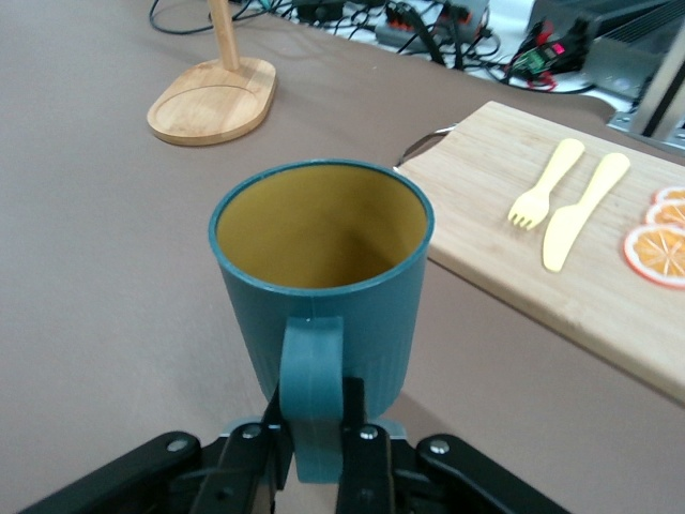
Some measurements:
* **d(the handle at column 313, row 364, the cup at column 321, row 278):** 3.7 inches
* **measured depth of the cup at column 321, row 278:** 8.1 inches
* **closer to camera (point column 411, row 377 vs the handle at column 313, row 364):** the handle at column 313, row 364
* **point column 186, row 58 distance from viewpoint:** 24.3 inches
